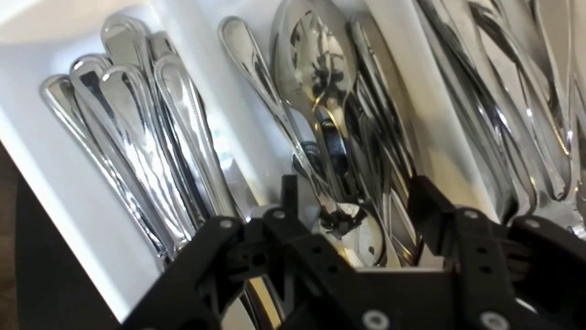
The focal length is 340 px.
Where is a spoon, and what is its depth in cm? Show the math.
Position in the image: (339, 212)
Edge pixels: (219, 30), (351, 230)
Size in pixels = sqrt((351 - 219)^2 + (230 - 30)^2) = 240 px
Actual size ≈ 13.2 cm
Depth = focal length * actual size / size in pixels = 340 * 13.2 / 240 = 18.7 cm
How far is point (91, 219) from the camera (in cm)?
17.5
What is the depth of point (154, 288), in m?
0.088
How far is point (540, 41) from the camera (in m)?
0.172
